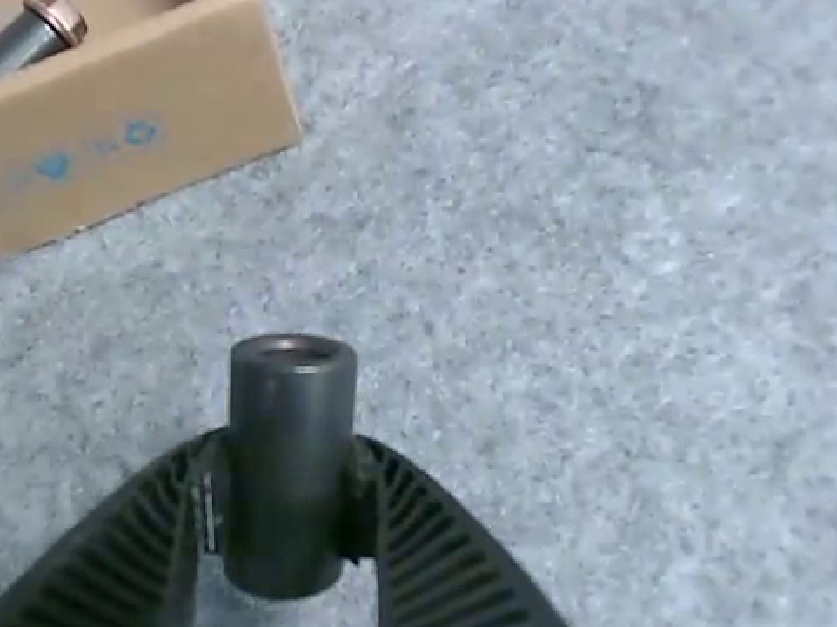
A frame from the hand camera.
The real width of the dark sleeve at (289, 401) is roughly 0.02 m.
The longest side of the dark sleeve at (289, 401) is approximately 0.04 m.
Looking through the camera, the dark sleeve at (289, 401) is about 0.12 m away.
